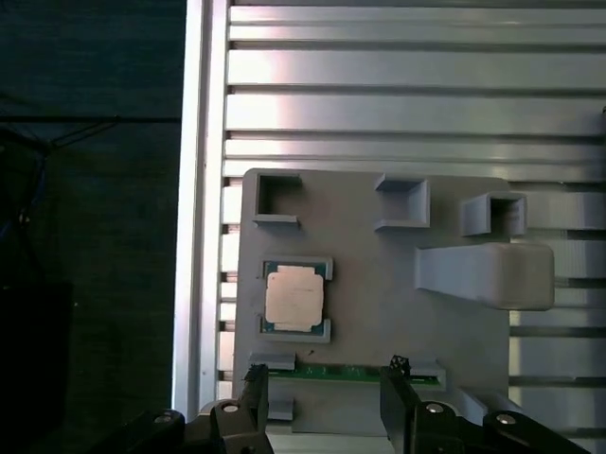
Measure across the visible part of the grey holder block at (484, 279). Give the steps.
Physical size ≈ 2.8 cm
Edge pixels: (484, 243), (484, 305)
Size in pixels = 305 - 243 = 62 px
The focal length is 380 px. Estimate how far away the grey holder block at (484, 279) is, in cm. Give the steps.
Depth = focal length × physical size / size in pixels = 380 × 2.8 / 62 = 17.2 cm
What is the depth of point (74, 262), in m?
1.154
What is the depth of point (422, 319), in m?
0.299
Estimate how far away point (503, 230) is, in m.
0.283
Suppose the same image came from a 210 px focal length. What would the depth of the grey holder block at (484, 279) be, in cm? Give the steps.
Depth = focal length × physical size / size in pixels = 210 × 2.8 / 62 = 9.5 cm
